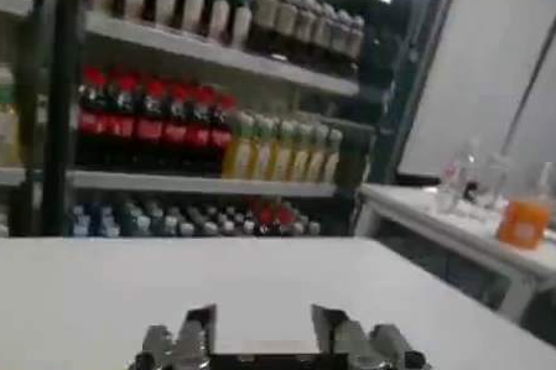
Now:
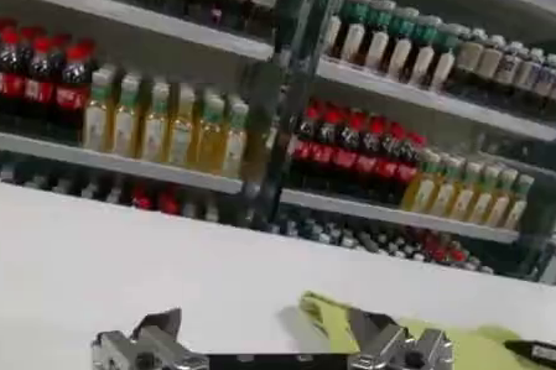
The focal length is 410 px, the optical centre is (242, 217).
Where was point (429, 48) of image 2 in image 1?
[222, 1]
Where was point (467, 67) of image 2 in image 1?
[266, 23]
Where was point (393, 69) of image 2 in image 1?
[188, 25]
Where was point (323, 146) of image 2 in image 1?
[121, 118]
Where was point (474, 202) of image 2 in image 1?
[293, 161]
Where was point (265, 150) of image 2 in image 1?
[39, 128]
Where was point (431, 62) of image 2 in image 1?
[228, 17]
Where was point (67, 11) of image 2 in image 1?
out of view
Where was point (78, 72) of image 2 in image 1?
out of view
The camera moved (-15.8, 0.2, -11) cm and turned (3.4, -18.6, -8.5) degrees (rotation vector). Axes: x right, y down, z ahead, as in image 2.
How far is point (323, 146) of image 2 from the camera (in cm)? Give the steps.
Match in image 1: (121, 118)
Lens distortion: small
Corrected for the turn = (121, 118) rotated by (-3.4, 18.6, 8.5) degrees = (271, 140)
Disparity in x = 271 - 323 = -52 px
Pixels from centre = 271 - 242 = 29 px
Depth = (focal length * move right - pixels from centre * move ahead) / disparity = (410 * (-15.8) - 29 * (-11)) / (-52) = (-6478 - (-319)) / (-52) = -6159 / (-52) = 118.4 cm
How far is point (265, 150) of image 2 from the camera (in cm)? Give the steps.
Match in image 1: (39, 128)
Lens distortion: small
Corrected for the turn = (39, 128) rotated by (-3.4, 18.6, 8.5) degrees = (199, 143)
Disparity in x = 199 - 265 = -66 px
Pixels from centre = 199 - 242 = -43 px
Depth = (focal length * move right - pixels from centre * move ahead) / disparity = (410 * (-15.8) - (-43) * (-11)) / (-66) = (-6478 - 473) / (-66) = -6951 / (-66) = 105.3 cm
